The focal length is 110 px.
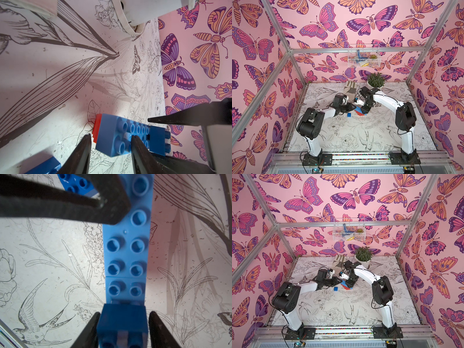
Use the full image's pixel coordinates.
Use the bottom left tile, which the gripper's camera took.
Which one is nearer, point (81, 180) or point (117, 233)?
point (117, 233)

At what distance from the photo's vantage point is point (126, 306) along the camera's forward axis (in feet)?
0.262

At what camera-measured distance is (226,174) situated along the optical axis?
0.106m

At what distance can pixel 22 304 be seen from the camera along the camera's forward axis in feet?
0.735

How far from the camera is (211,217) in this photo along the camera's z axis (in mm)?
121

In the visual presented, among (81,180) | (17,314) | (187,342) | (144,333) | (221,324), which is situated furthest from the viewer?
(17,314)

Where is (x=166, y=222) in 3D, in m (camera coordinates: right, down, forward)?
(0.065, -0.046, 0.133)

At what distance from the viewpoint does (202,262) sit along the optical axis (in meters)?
0.140

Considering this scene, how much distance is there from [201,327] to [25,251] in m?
0.310

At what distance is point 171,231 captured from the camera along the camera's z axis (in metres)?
0.135

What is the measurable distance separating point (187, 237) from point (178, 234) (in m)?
0.012

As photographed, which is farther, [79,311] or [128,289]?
[79,311]

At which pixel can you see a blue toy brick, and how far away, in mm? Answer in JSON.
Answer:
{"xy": [126, 255], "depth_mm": 74}

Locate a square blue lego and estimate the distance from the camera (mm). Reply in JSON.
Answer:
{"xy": [122, 321], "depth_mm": 71}

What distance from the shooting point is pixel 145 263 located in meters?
0.074

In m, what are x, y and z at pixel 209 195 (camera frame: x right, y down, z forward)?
(0.110, -0.072, 0.115)

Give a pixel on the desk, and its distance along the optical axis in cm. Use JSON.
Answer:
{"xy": [39, 248], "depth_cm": 17.8}

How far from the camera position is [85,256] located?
168mm

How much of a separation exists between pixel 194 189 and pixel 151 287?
13.1 cm

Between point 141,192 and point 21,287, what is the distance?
0.249m
